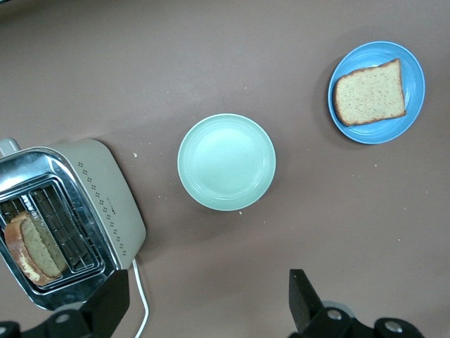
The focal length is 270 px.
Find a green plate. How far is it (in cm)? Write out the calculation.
Location: (226, 163)
Edge pixels: (177, 162), (276, 162)
Span in the image = 276 - 177 = 99 px
Physical span ≈ 20.0 cm
Depth = focal length * physical span / span in the image = 270 * 20.0 / 99 = 54.5 cm
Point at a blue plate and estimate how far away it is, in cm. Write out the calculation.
Location: (415, 91)
Edge pixels: (339, 130), (414, 55)
Span in the image = sqrt((414 - 339)^2 + (130 - 55)^2) = 106 px
Physical span ≈ 19.9 cm
Depth = focal length * physical span / span in the image = 270 * 19.9 / 106 = 50.7 cm
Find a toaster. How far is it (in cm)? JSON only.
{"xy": [67, 219], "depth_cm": 43.1}
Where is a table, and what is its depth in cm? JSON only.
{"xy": [140, 63], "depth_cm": 52.8}
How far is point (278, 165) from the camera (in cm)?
58.0
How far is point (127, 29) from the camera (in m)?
0.52
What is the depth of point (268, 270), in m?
0.63
